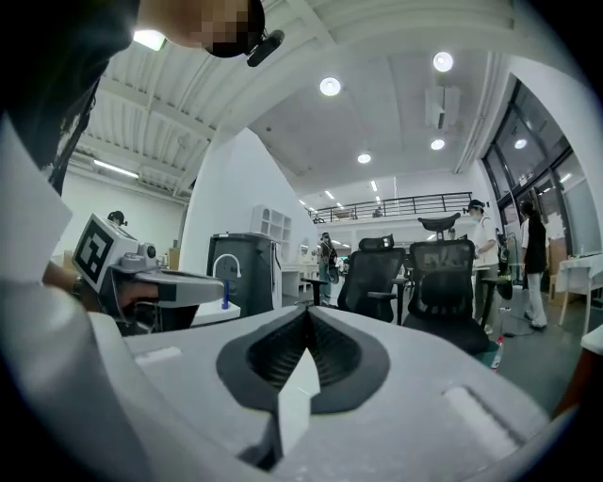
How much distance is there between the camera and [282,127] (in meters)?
4.700

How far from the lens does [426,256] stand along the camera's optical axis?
0.946 m

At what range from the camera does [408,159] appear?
5143 mm

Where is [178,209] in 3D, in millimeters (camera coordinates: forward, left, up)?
(3396, 3846, 803)

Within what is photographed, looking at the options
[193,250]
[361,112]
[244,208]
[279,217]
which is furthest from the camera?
[361,112]

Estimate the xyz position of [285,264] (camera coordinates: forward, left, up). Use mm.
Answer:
(3183, 475, -645)

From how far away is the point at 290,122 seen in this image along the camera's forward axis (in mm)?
4474

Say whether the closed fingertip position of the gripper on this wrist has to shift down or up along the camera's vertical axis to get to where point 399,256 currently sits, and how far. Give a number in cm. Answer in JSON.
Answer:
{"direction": "down", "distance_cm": 11.2}

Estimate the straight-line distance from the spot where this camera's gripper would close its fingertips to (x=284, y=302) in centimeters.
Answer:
271.9

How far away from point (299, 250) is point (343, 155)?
488.8cm

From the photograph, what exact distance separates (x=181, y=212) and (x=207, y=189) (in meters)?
3.537

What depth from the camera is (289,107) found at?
12.595 ft

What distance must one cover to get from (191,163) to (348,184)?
6813 mm

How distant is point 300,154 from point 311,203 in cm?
366.0

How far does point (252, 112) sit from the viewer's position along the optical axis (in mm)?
1216

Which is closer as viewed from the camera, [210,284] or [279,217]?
[210,284]

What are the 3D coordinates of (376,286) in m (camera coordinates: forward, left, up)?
(1.015, -0.557, -0.401)

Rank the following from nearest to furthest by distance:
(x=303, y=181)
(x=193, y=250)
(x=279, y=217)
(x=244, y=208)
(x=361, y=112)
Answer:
(x=193, y=250)
(x=244, y=208)
(x=279, y=217)
(x=361, y=112)
(x=303, y=181)

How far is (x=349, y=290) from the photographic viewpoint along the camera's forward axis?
3.852ft

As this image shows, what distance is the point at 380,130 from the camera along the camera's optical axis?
13.897 feet

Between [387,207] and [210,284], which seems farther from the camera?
[387,207]

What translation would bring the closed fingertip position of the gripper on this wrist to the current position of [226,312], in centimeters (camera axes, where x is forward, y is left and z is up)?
(63.1, 47.6, -41.2)

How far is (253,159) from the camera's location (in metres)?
2.861

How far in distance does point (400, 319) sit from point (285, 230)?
2.931 meters

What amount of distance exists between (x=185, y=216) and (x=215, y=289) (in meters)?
3.525

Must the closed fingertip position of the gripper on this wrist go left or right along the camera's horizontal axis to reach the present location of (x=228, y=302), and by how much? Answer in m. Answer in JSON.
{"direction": "left", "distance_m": 0.521}

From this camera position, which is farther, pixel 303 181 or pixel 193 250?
pixel 303 181
